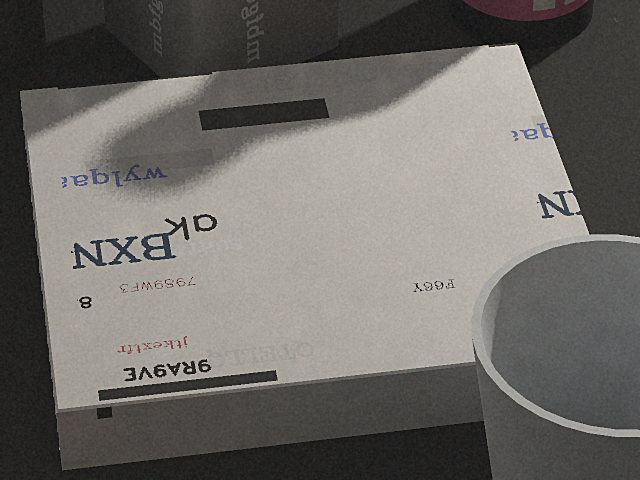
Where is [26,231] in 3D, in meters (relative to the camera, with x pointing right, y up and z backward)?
(-0.110, 0.003, -0.886)

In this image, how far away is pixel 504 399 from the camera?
2.306 feet

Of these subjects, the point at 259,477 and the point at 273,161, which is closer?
the point at 259,477

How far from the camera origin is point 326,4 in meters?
0.953

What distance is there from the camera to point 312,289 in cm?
82.0

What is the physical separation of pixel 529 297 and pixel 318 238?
11.1 cm

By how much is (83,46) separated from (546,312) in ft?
0.952

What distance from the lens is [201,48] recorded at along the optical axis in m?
0.922

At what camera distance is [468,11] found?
0.971m

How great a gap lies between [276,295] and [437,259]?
0.195ft

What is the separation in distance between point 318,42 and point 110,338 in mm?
209

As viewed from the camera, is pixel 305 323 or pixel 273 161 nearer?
pixel 305 323

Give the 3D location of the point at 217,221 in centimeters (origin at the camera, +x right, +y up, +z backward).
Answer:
(-3.7, 0.7, -84.6)

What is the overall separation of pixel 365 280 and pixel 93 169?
11.6cm

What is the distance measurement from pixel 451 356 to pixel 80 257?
0.451ft

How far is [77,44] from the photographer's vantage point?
0.973 metres

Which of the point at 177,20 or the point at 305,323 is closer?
the point at 305,323

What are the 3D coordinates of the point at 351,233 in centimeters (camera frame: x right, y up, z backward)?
(1.1, 0.2, -84.2)

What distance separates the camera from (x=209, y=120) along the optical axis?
35.01 inches

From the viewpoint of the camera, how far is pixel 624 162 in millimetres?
917

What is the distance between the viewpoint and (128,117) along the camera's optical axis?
0.890 m
